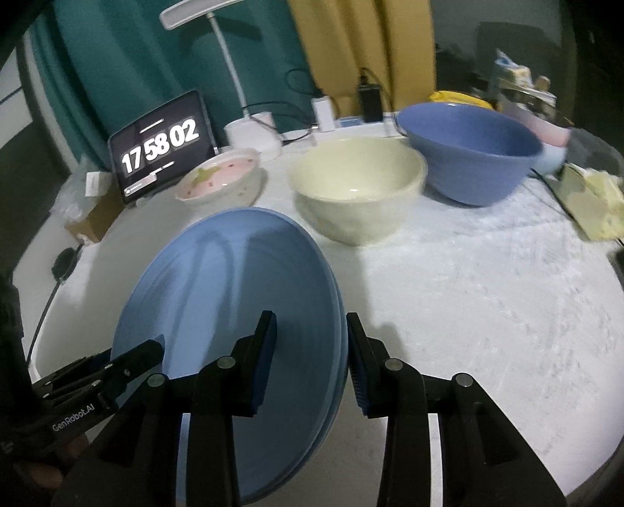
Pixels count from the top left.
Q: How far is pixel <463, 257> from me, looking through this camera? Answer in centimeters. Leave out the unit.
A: 17.6
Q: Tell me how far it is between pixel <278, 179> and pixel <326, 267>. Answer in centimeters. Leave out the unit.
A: 24.8
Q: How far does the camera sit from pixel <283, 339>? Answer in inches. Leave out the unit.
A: 4.8
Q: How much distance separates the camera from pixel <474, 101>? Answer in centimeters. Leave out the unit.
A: 27.4
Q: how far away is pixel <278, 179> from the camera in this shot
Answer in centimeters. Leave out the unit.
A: 32.7
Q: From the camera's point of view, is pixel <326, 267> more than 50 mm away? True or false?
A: True.
